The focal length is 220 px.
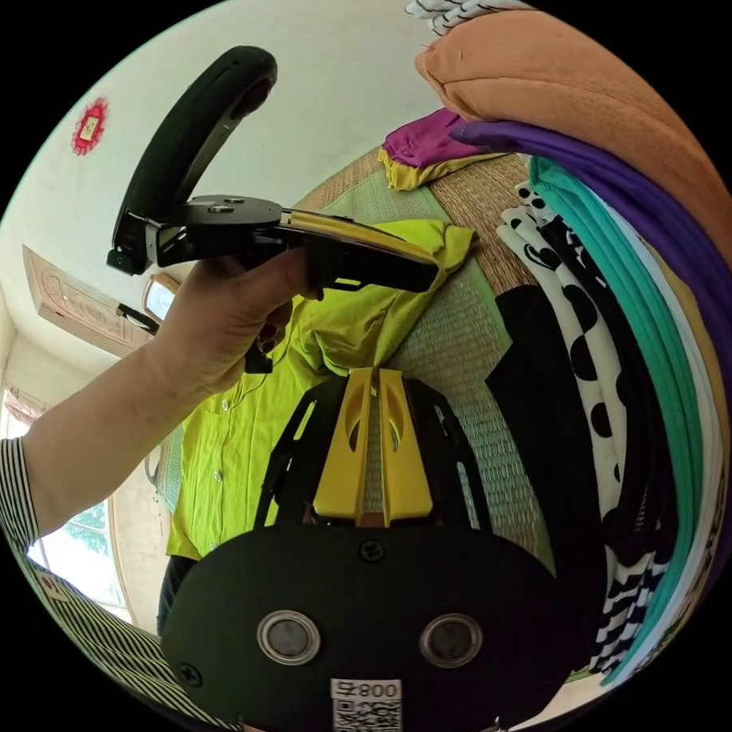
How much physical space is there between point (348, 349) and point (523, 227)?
6.16 inches

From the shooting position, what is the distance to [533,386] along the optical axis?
96 mm

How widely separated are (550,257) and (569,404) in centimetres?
8.1

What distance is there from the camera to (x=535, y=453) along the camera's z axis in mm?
86

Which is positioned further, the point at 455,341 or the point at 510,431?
the point at 455,341

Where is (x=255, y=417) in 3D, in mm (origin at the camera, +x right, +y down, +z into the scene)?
(-141, 64, 264)

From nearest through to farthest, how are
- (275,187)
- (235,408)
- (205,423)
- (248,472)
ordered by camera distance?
(248,472) < (235,408) < (205,423) < (275,187)

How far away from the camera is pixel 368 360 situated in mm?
176

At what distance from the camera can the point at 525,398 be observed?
9.7 cm

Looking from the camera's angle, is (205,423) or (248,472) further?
(205,423)

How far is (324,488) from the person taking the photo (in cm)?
6.2

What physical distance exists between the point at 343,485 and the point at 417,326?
13.2cm

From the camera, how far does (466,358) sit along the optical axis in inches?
5.32

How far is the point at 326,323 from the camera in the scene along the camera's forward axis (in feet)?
0.66

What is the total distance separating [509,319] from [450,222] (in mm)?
133

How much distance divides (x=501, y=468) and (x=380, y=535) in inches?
3.48

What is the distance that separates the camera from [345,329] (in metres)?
0.19

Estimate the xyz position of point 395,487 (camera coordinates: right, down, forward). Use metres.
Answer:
(0.009, 0.037, 0.063)

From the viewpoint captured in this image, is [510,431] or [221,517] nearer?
[510,431]

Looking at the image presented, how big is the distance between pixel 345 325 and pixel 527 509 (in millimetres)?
183

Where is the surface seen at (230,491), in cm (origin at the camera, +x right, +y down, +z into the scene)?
(-19.0, 17.0, 25.0)

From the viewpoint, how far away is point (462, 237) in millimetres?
159

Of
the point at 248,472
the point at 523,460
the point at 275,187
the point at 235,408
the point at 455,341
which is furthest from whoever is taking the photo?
the point at 275,187
